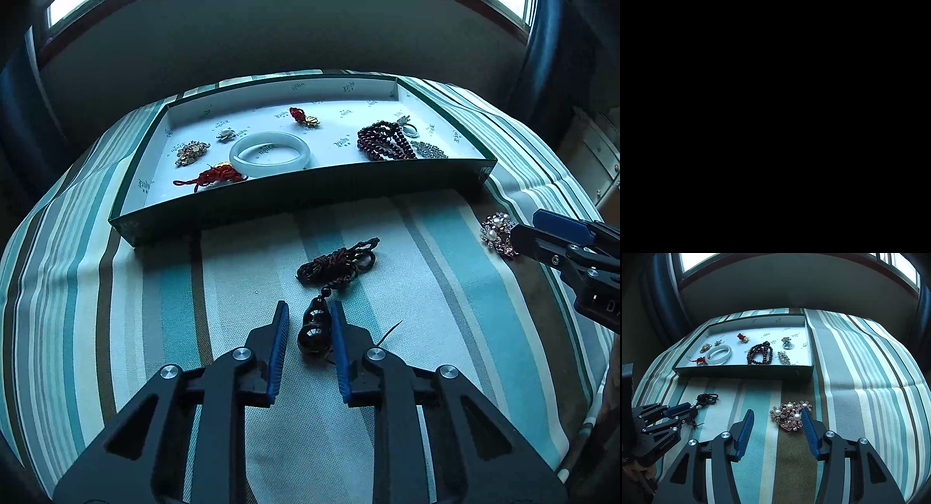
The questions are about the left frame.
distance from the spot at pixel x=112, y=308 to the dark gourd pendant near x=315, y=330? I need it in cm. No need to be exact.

15 centimetres.

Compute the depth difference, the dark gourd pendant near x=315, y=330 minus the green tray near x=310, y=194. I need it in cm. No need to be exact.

-5 centimetres.

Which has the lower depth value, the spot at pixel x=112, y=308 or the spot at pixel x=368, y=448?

The spot at pixel x=368, y=448.

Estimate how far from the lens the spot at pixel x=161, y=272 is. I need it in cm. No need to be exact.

14 centimetres.

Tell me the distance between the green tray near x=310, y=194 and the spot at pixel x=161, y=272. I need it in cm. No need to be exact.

12 centimetres.

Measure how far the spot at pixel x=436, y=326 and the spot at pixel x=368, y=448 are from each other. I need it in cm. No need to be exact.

8 centimetres.

